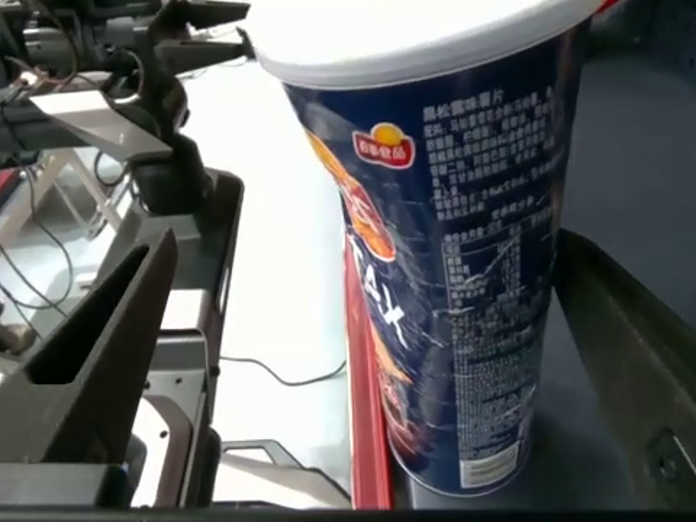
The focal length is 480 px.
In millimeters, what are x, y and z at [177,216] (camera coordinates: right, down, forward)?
(-205, -53, 558)

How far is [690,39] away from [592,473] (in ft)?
1.34

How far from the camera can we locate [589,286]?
0.11m

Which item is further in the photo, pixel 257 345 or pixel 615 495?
pixel 257 345

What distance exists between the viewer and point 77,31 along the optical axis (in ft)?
1.37

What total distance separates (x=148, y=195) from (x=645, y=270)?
492 millimetres

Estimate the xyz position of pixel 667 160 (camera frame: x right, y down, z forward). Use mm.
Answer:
(244, -77, 375)

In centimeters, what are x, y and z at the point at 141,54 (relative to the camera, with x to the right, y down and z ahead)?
(-18.7, -18.7, 41.6)

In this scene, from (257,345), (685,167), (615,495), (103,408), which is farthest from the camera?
(257,345)

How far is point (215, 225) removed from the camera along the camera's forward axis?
0.56 m

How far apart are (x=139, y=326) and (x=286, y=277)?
1.52 meters

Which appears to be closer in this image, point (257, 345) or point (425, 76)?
point (425, 76)

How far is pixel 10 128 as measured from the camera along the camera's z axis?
0.48 m

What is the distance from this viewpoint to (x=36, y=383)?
0.257ft

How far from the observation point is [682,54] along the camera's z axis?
0.44 metres

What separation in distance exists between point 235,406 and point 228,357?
17.2 cm

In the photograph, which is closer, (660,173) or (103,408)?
(103,408)

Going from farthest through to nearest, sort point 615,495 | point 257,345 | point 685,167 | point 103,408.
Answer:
point 257,345 > point 685,167 > point 615,495 > point 103,408

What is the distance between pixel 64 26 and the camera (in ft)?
1.36

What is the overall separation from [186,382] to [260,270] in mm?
1224

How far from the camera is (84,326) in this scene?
0.09 m

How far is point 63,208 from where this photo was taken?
2.04m

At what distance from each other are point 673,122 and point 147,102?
0.47 metres
